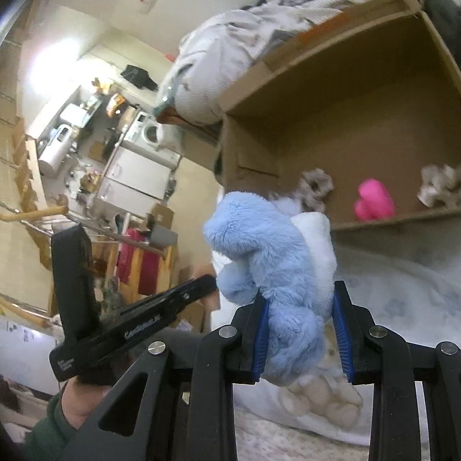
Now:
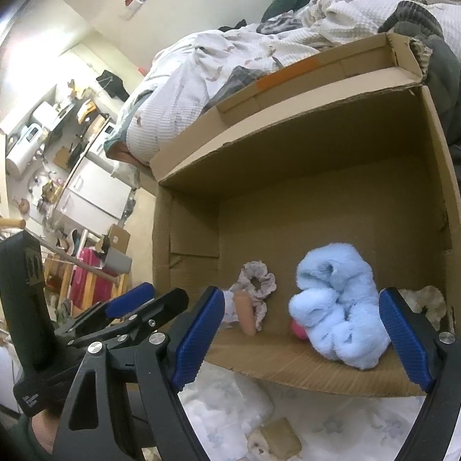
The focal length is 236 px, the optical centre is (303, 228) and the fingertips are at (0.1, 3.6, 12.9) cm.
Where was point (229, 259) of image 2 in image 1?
[288, 174]
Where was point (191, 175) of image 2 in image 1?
[255, 99]
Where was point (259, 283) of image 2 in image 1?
[317, 185]
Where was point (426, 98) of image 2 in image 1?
[425, 18]
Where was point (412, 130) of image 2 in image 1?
[425, 48]
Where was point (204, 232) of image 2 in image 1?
[265, 154]
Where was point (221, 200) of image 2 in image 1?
[277, 129]
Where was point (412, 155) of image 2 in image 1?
[431, 72]
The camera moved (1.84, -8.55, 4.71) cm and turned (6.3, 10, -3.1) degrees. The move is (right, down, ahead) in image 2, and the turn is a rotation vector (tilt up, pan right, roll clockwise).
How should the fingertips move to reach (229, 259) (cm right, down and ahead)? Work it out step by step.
In image 1: (288, 174)
Lens distortion: small
Corrected for the turn = (288, 174) rotated by (-6.3, -10, 3.1) degrees = (249, 198)
Shift in y = 198 - 259 = -61 px
Pixels from centre = 198 - 228 = -30 px
Depth = (focal length * move down - pixels from centre * move ahead) / shift = (236 * (-8.55) - (-30) * 4.71) / (-61) = (-2017.8 - (-141.3)) / (-61) = -1876.5 / (-61) = 30.8 cm
Right of the camera: about -10.0 cm
Down from the camera: about 4.2 cm
Offset = (right, down, depth) - fingertips = (-10.0, 4.2, 30.8) - (0.1, 3.6, 12.9) = (-10.1, 0.6, 17.9) cm
Would closing now pinch that exact spot? no
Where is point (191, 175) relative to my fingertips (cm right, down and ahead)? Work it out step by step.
In image 1: (255, 99)
Lens distortion: too large to triangulate
Depth by eye: about 22.6 cm
Right of the camera: about -11.9 cm
Down from the camera: about -5.7 cm
Offset = (right, down, depth) - fingertips = (-11.9, -5.7, 22.6) - (0.1, 3.6, 12.9) = (-12.0, -9.3, 9.7) cm
Would closing now pinch that exact spot? no
